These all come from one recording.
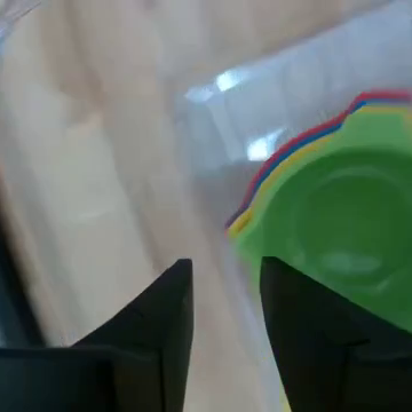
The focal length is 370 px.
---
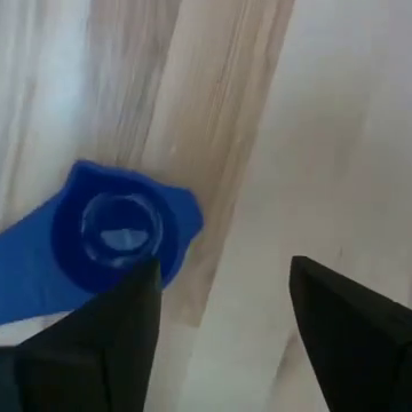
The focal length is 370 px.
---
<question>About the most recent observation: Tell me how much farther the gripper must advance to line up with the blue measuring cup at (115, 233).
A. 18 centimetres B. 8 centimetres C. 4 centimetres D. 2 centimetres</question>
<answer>C</answer>
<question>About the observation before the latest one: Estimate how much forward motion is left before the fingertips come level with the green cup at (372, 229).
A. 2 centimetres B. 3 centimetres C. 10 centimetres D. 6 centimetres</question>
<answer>A</answer>
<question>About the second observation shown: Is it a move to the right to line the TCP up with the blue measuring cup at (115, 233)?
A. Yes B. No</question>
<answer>B</answer>
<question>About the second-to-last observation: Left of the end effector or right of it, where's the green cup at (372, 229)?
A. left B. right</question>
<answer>B</answer>
